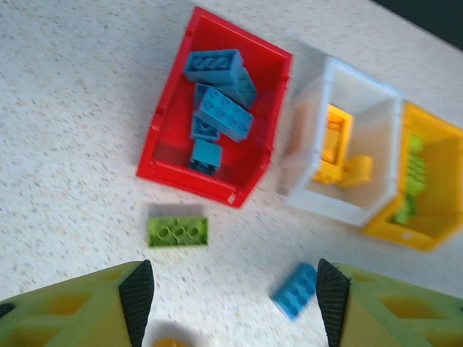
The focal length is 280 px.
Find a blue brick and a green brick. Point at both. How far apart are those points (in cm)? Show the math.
Blue brick: pixel (207, 66), depth ≈ 32.4 cm
Green brick: pixel (168, 231), depth ≈ 29.7 cm
Difference in the image plane ≈ 18.9 cm
Depth difference = 32.4 − 29.7 = 2.7 cm
Straight-line distance = √(difference in the image plane² + depth difference²) = √(18.9² + 2.7²) = 19.1 cm
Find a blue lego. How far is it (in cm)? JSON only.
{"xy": [291, 298], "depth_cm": 33.1}
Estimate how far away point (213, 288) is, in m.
0.321
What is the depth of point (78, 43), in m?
0.316
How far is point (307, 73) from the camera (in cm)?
42.0
